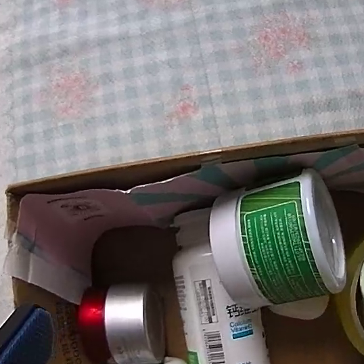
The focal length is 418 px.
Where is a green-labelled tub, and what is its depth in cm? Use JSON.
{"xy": [276, 244], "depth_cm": 19.4}
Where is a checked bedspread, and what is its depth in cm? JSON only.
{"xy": [229, 12], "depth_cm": 31.2}
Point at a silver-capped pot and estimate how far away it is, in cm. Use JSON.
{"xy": [129, 320], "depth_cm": 22.4}
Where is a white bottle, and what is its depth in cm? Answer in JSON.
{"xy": [223, 326], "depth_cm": 22.7}
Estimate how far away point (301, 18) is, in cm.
30.8
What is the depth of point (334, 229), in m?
0.218
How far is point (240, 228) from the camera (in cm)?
20.3
